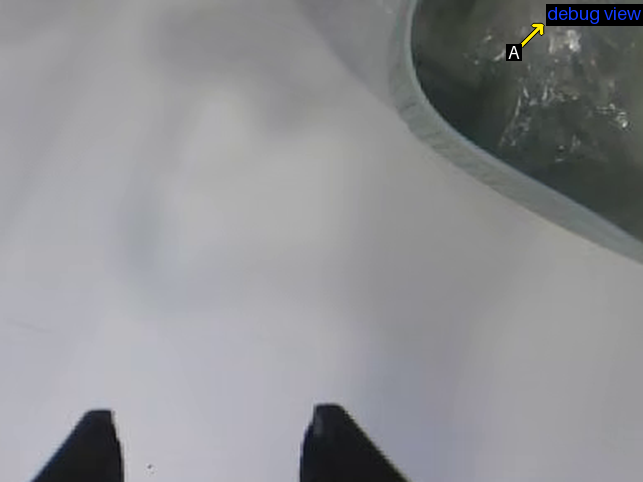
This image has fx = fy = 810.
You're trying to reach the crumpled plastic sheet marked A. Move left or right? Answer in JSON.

{"result": "right"}

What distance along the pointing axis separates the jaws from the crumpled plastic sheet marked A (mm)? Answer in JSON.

{"result_mm": 196}

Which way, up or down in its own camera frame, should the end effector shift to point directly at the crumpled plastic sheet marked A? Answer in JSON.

{"result": "up"}

